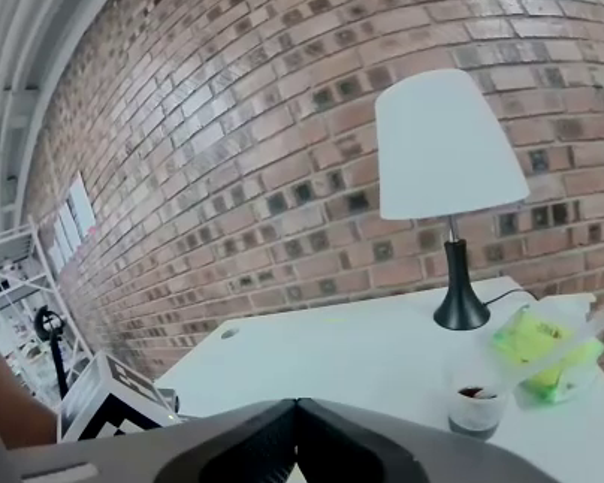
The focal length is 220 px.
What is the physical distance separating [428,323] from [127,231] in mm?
1053

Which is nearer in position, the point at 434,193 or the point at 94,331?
the point at 434,193

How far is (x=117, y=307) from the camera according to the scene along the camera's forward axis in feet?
3.251

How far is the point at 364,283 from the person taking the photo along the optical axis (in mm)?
526

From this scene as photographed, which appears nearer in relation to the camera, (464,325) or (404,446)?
(404,446)

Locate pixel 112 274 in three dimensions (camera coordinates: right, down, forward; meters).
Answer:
(-0.946, 0.124, 0.922)

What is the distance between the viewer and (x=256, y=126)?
1.759 ft

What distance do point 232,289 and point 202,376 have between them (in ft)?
0.987

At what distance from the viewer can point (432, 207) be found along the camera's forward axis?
0.235 meters

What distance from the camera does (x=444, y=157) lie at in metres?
0.229

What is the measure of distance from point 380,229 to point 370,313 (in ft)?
0.606

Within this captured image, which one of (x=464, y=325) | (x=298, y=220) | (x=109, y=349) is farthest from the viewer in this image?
(x=109, y=349)

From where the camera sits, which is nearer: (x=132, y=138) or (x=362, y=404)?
(x=362, y=404)

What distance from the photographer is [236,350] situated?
1.539 feet

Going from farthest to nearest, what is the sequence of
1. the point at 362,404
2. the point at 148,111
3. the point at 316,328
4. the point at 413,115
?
1. the point at 148,111
2. the point at 316,328
3. the point at 413,115
4. the point at 362,404

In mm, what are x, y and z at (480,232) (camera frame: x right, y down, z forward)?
(378, -34, 417)

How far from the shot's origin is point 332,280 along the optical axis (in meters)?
0.553

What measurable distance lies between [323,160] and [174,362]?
3.591 ft

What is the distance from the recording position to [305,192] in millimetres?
531

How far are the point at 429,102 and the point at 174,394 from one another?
1.317 feet

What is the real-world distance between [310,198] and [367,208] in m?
0.131

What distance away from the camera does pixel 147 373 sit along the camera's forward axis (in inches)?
42.01

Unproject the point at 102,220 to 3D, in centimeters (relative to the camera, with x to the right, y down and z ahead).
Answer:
(-92.0, -14.0, 85.8)
